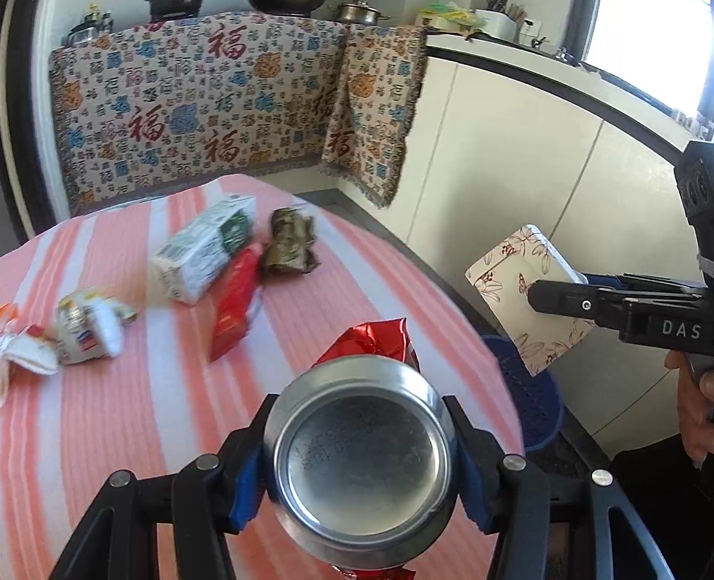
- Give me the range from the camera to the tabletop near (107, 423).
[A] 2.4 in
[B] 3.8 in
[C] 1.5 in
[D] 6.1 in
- D
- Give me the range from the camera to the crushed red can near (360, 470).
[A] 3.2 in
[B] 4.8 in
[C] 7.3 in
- A
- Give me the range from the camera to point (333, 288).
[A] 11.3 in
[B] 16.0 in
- A
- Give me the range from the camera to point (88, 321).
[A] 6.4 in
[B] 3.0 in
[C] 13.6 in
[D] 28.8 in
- A
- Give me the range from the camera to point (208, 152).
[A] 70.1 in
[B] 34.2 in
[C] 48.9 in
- B
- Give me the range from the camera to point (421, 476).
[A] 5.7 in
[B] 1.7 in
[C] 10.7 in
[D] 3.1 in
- D
